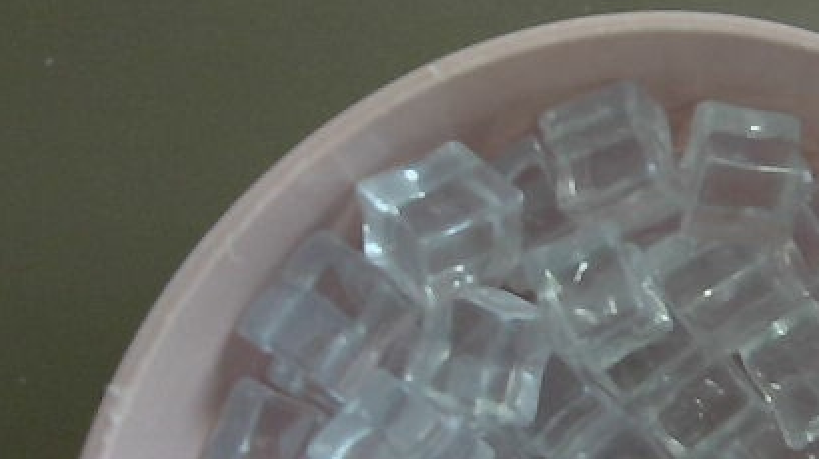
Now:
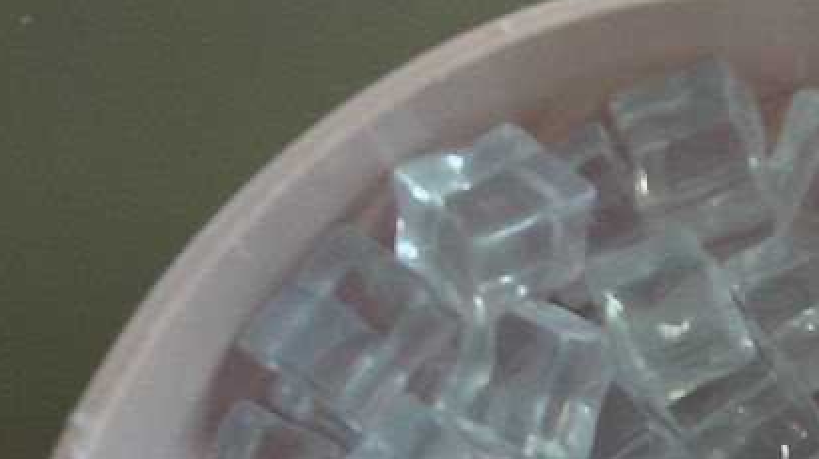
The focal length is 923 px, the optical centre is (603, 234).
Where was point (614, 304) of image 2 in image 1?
[554, 286]
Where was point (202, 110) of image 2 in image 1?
[203, 133]
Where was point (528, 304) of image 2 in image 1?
[477, 290]
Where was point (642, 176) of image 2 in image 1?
[569, 180]
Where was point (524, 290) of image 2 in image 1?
[471, 278]
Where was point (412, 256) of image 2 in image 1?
[377, 254]
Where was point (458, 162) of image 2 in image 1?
[413, 175]
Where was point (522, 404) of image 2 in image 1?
[474, 373]
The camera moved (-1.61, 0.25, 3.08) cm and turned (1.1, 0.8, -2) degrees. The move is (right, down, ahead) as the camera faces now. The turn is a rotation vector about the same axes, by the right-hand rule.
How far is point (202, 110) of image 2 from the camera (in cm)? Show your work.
Match in image 1: (203, 133)
Lens distortion: small
Corrected for the turn = (203, 133) rotated by (-1.1, -0.8, 2) degrees = (192, 136)
Disparity in y = 136 − 110 = 26 px
Pixels from centre = 136 − 234 = -98 px
Depth = (focal length × move down − pixels from centre × move ahead) / disparity = (923 × 0.25 − (-98) × 3.08) / 26 = (230.75 − (-301.84)) / 26 = 532.59 / 26 = 20.5 cm
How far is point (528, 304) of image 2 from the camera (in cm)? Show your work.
Match in image 1: (477, 290)
Lens distortion: small
Corrected for the turn = (477, 290) rotated by (-1.1, -0.8, 2) degrees = (461, 303)
Disparity in x = 461 − 528 = -67 px
Pixels from centre = 461 − 603 = -142 px
Depth = (focal length × move right − pixels from centre × move ahead) / disparity = (923 × (-1.61) − (-142) × 3.08) / (-67) = (-1486.03 − (-437.36)) / (-67) = -1048.67 / (-67) = 15.7 cm
